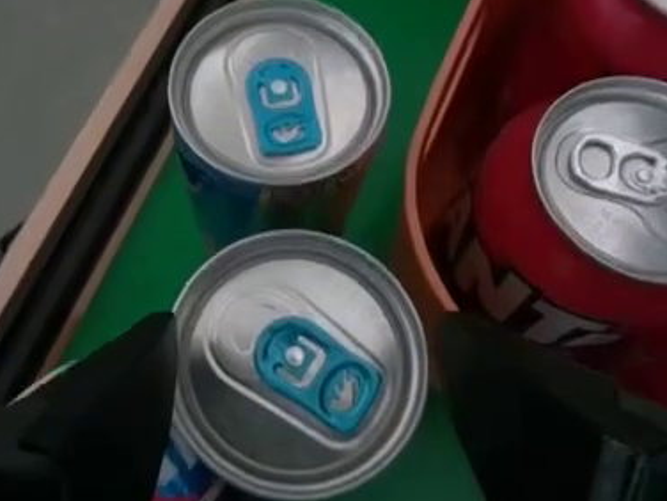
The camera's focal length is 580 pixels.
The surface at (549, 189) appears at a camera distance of 142 millimetres.
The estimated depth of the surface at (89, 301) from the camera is 240 millimetres.
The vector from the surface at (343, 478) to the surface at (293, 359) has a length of 23 millimetres.
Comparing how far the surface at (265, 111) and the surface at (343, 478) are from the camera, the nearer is the surface at (343, 478).
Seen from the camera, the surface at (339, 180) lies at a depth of 129 millimetres.
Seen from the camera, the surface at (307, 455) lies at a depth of 107 millimetres.
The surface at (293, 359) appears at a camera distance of 109 millimetres.
